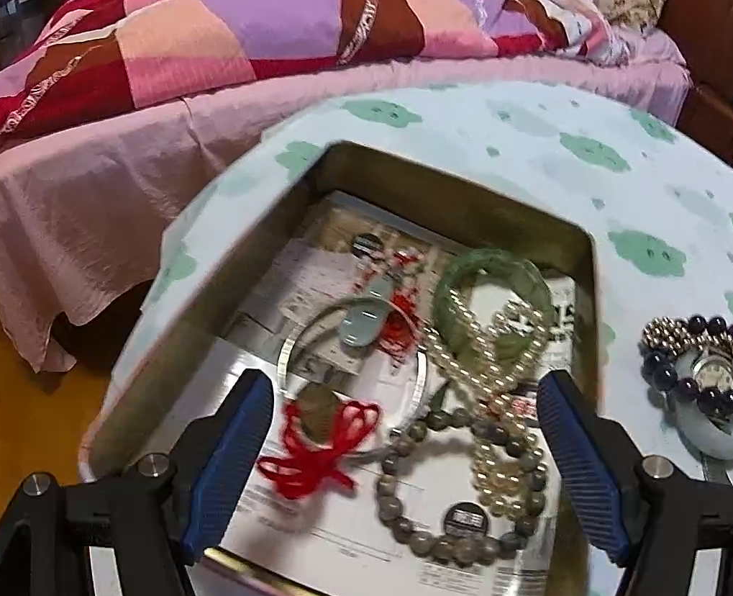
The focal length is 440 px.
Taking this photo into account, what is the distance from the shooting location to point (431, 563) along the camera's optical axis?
13.8 centimetres

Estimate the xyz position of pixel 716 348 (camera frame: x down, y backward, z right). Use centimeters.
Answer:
(3.4, -19.4, 19.8)

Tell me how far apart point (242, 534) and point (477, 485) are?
9.0 cm

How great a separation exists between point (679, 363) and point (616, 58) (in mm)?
1181

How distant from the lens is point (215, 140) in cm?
64.1

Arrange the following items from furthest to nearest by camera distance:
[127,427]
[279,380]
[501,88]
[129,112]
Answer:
[129,112]
[501,88]
[279,380]
[127,427]

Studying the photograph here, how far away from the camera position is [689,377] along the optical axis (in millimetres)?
175

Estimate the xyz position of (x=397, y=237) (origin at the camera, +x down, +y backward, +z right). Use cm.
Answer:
(-3.4, -24.3, 1.7)

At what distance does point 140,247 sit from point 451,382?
0.68 meters

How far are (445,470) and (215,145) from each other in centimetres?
63.1

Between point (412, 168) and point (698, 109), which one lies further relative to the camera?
point (698, 109)

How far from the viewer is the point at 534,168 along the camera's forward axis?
1.031 feet

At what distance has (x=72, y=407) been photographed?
29.90 inches

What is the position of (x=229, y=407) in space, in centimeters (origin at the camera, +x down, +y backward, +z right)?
(2.6, -9.9, -3.2)

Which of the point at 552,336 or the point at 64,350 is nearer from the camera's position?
the point at 552,336

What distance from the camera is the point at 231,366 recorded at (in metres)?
0.18

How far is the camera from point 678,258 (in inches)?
10.43

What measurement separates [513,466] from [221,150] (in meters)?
0.65

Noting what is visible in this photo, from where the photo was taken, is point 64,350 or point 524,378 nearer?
point 524,378

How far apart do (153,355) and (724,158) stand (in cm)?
159.0

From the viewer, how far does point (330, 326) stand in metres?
0.20

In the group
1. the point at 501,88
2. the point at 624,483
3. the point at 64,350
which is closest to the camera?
the point at 624,483

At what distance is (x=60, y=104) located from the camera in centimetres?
52.8
